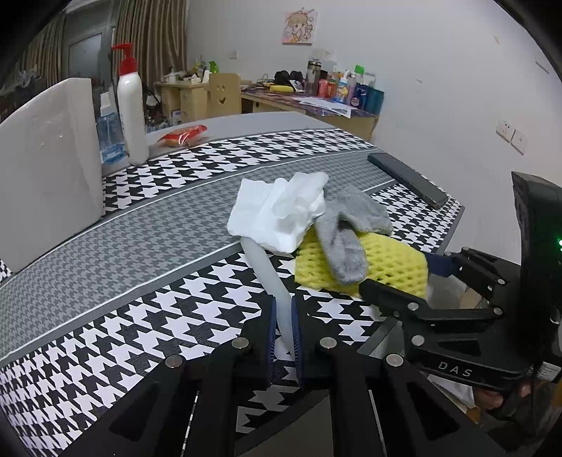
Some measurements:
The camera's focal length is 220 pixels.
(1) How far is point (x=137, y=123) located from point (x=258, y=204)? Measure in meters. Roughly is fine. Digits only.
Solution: 0.22
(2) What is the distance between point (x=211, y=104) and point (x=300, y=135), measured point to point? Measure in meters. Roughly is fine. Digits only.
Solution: 1.00
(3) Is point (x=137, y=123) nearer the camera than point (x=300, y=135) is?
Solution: Yep.
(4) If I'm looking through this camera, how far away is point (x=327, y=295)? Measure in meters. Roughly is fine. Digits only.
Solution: 0.16
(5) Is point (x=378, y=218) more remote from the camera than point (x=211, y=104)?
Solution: Nope.
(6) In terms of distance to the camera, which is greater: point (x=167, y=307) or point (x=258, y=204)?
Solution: point (x=258, y=204)
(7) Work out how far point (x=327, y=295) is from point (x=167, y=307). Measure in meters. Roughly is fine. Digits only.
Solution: 0.12
